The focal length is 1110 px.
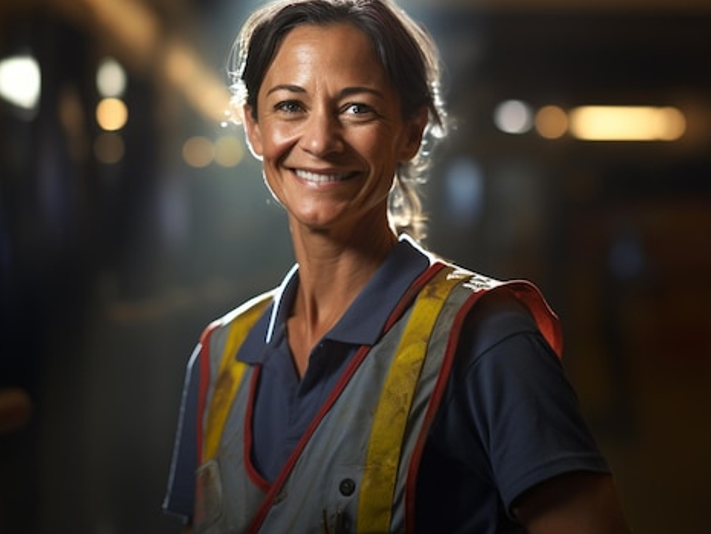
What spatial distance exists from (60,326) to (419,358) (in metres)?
1.72

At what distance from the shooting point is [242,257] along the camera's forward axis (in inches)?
83.2

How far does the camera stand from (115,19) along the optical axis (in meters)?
2.47

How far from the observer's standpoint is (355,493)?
27.4 inches

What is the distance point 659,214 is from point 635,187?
0.17 metres

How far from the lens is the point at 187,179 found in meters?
2.68

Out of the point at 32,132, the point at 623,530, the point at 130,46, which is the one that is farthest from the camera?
the point at 130,46

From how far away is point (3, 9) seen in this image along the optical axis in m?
2.01

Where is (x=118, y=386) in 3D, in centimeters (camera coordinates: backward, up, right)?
(-255, -27, -54)

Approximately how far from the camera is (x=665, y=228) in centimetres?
383

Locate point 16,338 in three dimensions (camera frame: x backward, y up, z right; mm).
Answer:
(-2144, -137, -649)

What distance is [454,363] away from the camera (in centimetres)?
71

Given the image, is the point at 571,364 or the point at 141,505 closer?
the point at 141,505

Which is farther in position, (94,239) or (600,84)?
(600,84)

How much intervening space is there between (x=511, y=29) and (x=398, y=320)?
2528 mm

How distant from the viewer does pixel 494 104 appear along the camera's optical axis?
357cm

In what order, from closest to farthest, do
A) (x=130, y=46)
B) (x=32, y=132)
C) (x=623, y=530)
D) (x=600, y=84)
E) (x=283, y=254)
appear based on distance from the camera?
1. (x=623, y=530)
2. (x=283, y=254)
3. (x=32, y=132)
4. (x=130, y=46)
5. (x=600, y=84)

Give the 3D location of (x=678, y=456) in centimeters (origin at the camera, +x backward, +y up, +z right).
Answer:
(-387, -66, 112)

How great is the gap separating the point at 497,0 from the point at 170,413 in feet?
4.25

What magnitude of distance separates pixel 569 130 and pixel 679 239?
0.62m

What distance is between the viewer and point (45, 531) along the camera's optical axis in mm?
2246

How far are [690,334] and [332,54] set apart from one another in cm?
346

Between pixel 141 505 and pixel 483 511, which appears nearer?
pixel 483 511
